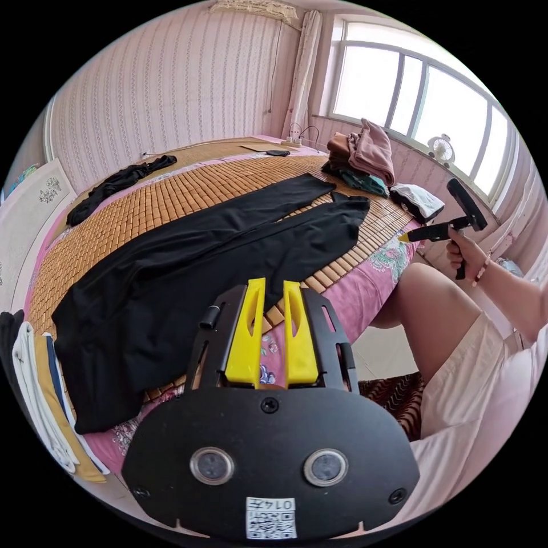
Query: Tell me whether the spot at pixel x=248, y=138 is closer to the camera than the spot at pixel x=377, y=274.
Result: nope
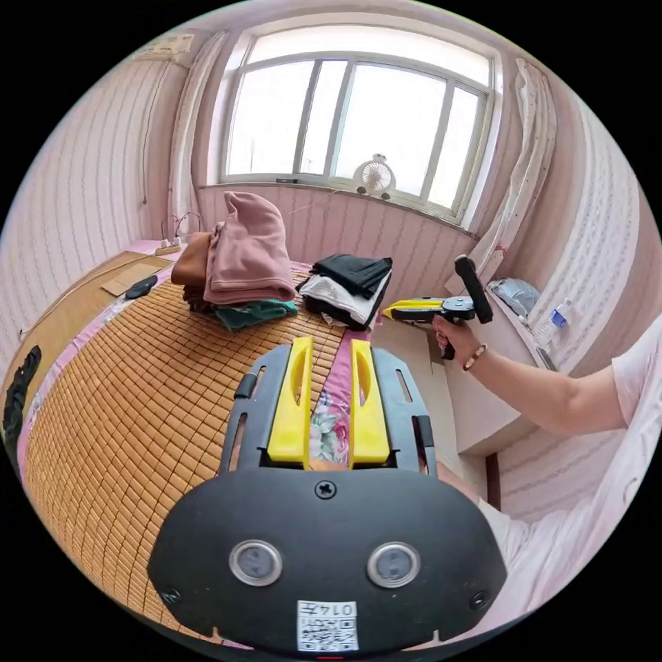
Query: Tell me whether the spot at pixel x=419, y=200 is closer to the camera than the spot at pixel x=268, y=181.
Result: yep
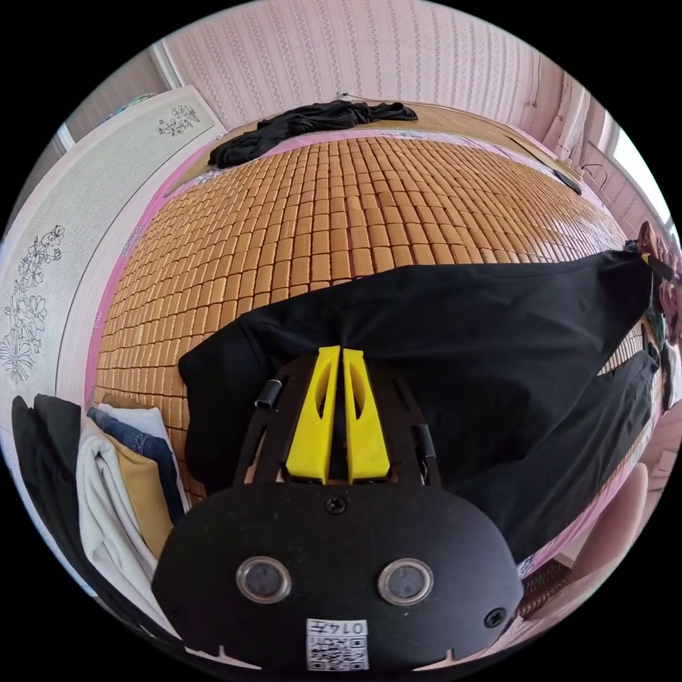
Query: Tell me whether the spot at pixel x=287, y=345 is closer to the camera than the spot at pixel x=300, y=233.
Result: yep
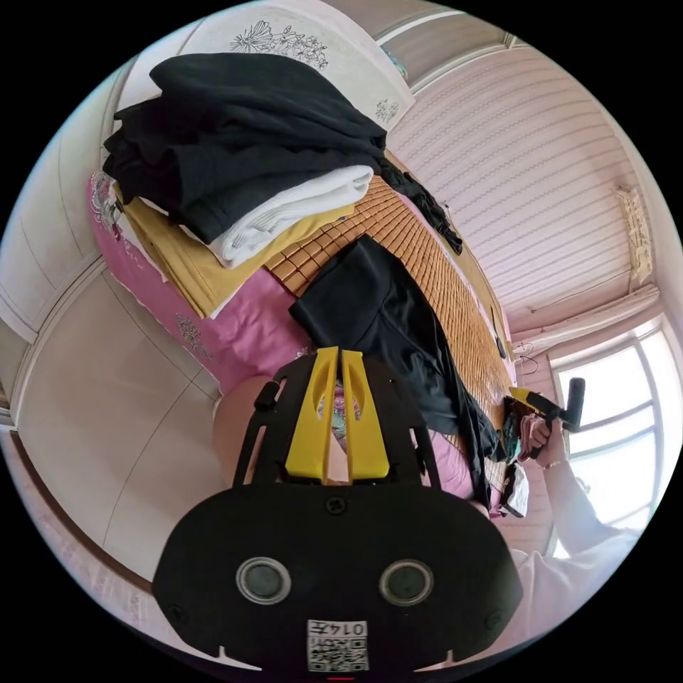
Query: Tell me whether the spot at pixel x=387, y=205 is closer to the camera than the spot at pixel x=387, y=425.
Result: nope
